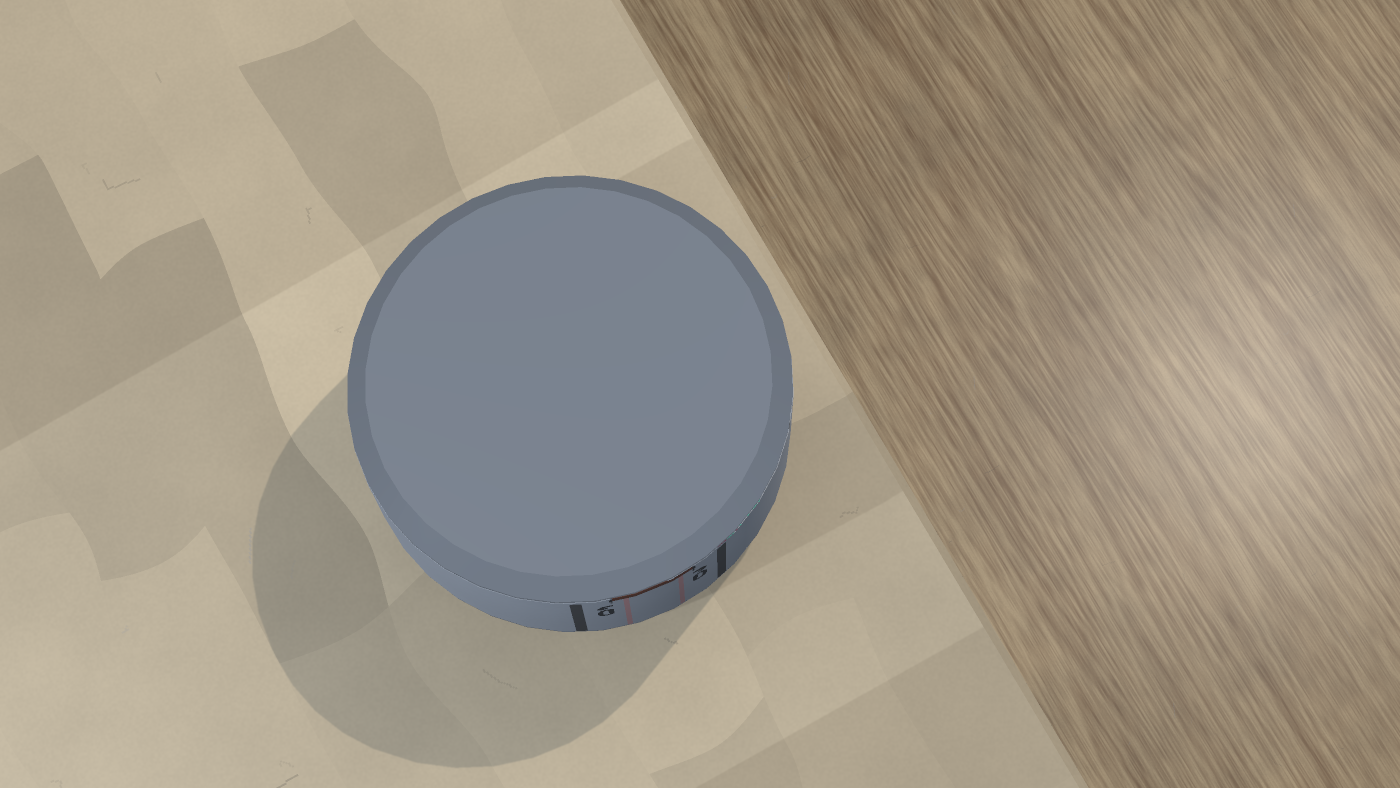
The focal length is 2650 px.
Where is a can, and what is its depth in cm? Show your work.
Location: (572, 402)
Edges: (490, 191), (659, 613)
Apparent span = √((659 − 490)² + (613 − 191)²) = 455 px
Physical span ≈ 8.8 cm
Depth = focal length × physical span ÷ apparent span = 2650 × 8.8 ÷ 455 = 51.3 cm
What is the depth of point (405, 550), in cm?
52.2
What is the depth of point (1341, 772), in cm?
134.6
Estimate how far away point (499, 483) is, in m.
0.494
